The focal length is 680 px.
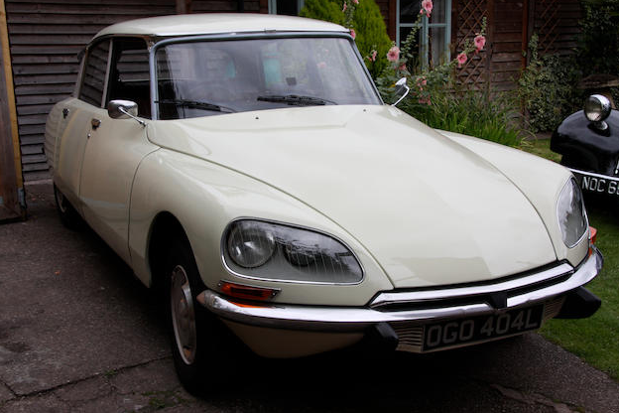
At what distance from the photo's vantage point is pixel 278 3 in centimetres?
974

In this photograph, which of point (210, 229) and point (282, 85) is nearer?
point (210, 229)

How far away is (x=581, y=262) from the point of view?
2.84 meters

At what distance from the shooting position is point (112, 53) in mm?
4304

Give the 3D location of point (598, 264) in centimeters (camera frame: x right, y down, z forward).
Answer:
(126, 25, 296)

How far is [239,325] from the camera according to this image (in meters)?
2.47

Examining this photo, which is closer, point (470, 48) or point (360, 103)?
point (360, 103)

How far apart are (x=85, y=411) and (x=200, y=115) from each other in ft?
4.93

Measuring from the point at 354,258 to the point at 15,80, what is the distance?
6.55 meters

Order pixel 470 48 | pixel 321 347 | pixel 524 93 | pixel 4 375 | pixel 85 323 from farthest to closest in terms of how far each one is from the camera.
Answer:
pixel 524 93 > pixel 470 48 > pixel 85 323 > pixel 4 375 > pixel 321 347

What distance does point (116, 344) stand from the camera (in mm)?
3474

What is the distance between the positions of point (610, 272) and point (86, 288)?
3.42m

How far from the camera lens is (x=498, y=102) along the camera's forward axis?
24.6 ft

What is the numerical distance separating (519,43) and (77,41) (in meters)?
7.97

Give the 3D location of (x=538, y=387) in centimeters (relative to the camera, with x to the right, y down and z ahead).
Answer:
(103, 82, 307)

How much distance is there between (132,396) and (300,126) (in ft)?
4.86

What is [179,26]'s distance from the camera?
374 cm

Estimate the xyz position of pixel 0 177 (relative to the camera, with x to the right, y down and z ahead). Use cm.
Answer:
(-257, -24, 563)

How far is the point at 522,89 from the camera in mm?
11392

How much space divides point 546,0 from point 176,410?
11.8m

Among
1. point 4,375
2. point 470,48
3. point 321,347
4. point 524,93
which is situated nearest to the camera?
point 321,347

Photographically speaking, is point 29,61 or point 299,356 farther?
point 29,61

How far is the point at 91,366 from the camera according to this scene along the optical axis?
10.6 ft
